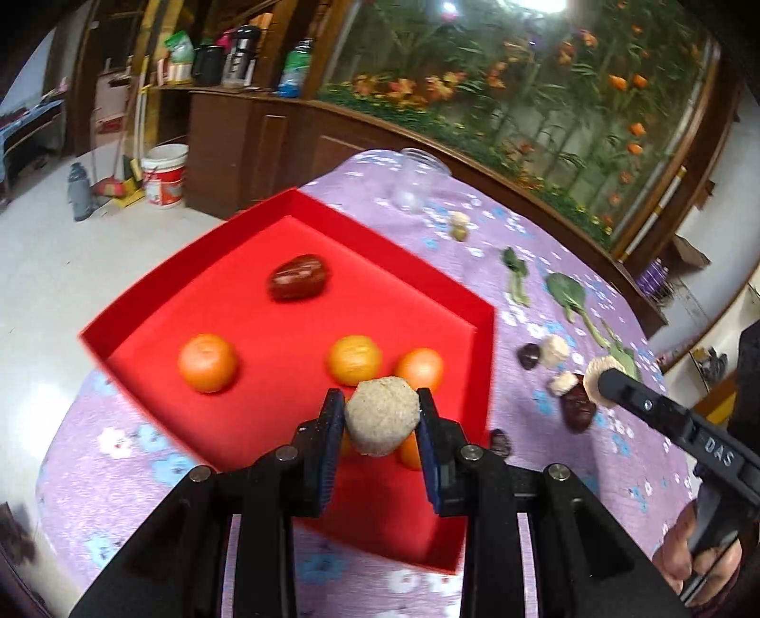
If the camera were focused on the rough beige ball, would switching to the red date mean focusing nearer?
no

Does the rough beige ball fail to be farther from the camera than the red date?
yes

